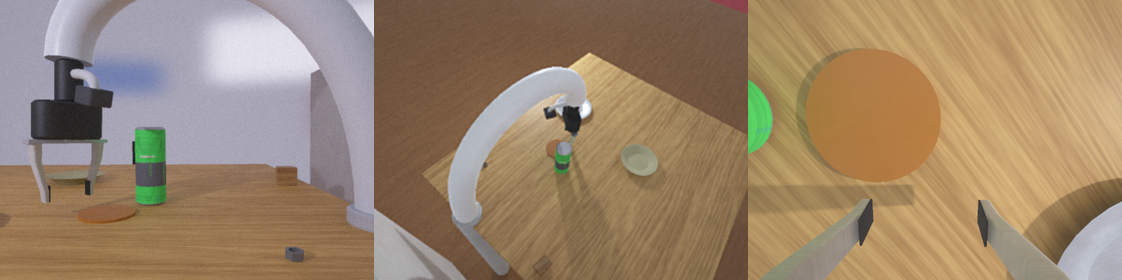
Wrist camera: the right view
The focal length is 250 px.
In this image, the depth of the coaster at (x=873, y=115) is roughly 15.5 cm.
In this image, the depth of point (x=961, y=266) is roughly 18.6 cm.
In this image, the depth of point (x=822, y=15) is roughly 14.6 cm.
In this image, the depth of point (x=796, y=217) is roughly 17.4 cm.
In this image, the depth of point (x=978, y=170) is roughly 16.9 cm.
